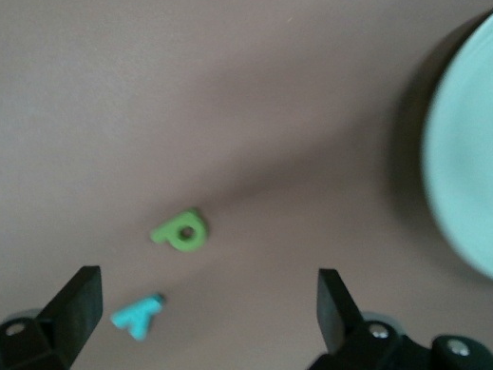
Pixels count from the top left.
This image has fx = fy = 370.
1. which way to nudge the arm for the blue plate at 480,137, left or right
right
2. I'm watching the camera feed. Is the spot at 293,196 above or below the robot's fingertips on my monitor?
above
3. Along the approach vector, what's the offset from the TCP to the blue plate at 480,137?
about 72 millimeters
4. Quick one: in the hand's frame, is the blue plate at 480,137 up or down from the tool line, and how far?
up 55 millimeters
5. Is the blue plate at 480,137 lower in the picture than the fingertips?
no
